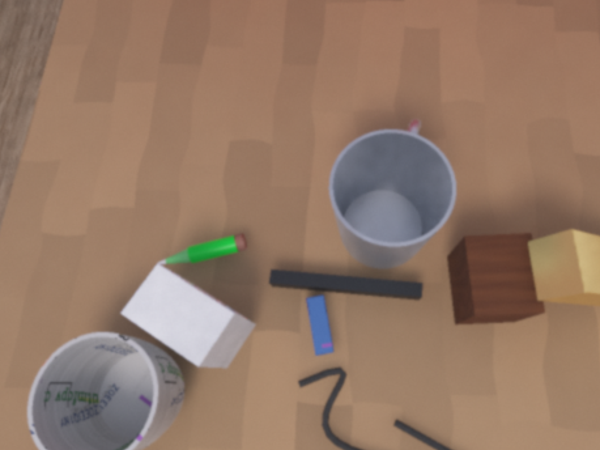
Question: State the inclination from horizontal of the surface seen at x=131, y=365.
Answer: About 0 deg

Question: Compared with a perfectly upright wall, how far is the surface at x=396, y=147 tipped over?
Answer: About 4 deg

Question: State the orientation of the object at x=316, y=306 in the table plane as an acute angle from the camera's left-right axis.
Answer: About 81 deg

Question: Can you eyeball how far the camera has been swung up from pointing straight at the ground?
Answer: About 20 deg

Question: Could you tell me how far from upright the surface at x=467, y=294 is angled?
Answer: About 2 deg

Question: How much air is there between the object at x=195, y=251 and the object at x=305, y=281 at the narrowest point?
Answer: About 3 cm

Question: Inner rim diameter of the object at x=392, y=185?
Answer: About 9 cm

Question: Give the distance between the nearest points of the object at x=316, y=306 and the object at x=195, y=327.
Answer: About 5 cm

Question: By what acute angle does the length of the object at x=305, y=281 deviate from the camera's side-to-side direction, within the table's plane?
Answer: About 7 deg

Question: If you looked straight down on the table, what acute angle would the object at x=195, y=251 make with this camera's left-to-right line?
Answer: About 13 deg

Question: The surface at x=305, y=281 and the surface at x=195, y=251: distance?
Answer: About 11 cm

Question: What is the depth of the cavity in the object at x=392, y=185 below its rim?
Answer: About 10 cm

